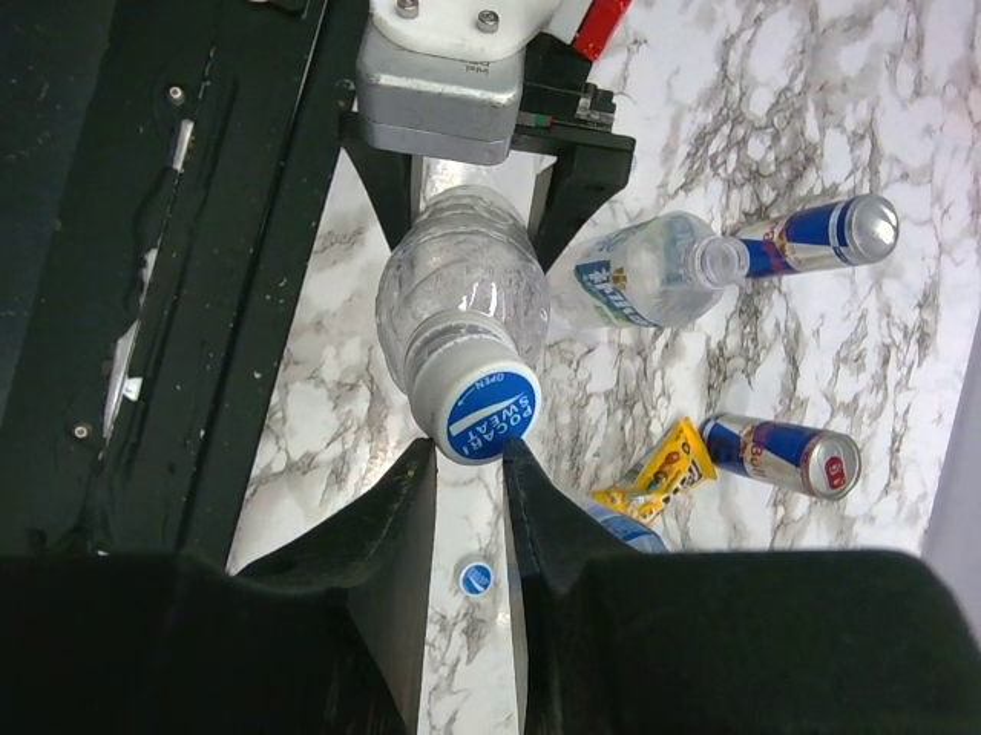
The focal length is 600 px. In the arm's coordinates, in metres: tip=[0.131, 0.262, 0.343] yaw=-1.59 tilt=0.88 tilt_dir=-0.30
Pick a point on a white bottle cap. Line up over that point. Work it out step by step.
White bottle cap: at (475, 397)
Spot straight below the gripper: (467, 448)
Gap right in the picture ≈ 0.001 m
Gap up in the picture ≈ 0.014 m
Picture right, in the arm's axes = (cos(yaw), sin(yaw)) = (cos(-1.59), sin(-1.59)) = (-0.019, -1.000)
Picture up, in the arm's axes = (-sin(yaw), cos(yaw)) = (1.000, -0.019)
Move = gap right × picture right + gap up × picture up = 0.001 × (-0.019, -1.000) + 0.014 × (1.000, -0.019) = (0.014, -0.001) m
Goal = tip + move = (0.131, 0.262) + (0.014, -0.001) = (0.145, 0.261) m
Distance to move = √(0.014² + (-0.001)²) = 0.014 m
Lined up before the move (within 0.02 m)? 0.014 < 0.02, so yes
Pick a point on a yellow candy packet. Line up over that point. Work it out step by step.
Yellow candy packet: at (669, 470)
Spot straight below the gripper: (467, 448)
Gap right in the picture ≈ 0.269 m
Gap up in the picture ≈ -0.084 m
Picture right, in the arm's axes = (cos(yaw), sin(yaw)) = (cos(-1.59), sin(-1.59)) = (-0.019, -1.000)
Picture up, in the arm's axes = (-sin(yaw), cos(yaw)) = (1.000, -0.019)
Move = gap right × picture right + gap up × picture up = 0.269 × (-0.019, -1.000) + (-0.084) × (1.000, -0.019) = (-0.089, -0.267) m
Goal = tip + move = (0.131, 0.262) + (-0.089, -0.267) = (0.042, -0.005) m
Distance to move = √((-0.089)² + (-0.267)²) = 0.281 m
Lined up before the move (within 0.02 m)? 0.281 ≥ 0.02, so no
